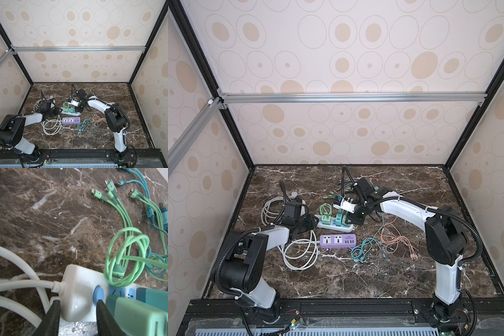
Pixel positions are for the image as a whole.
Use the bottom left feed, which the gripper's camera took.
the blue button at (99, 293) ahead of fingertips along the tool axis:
0.4 inches
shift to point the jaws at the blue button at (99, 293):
Right 0.9 inches; up 0.1 inches
